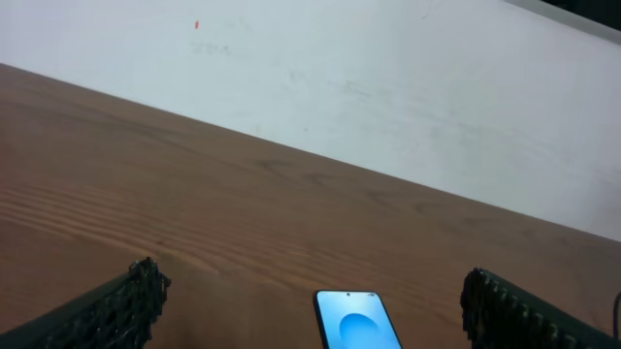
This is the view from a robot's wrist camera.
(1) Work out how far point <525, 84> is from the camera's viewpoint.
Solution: 0.575 metres
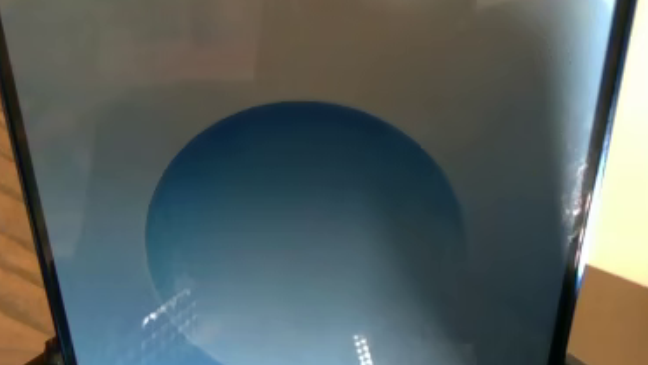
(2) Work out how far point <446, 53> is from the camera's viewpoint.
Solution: 0.067 metres
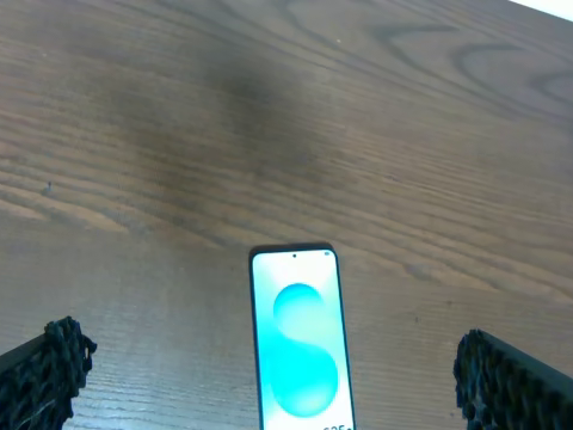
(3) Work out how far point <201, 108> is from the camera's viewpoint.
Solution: 0.339 metres
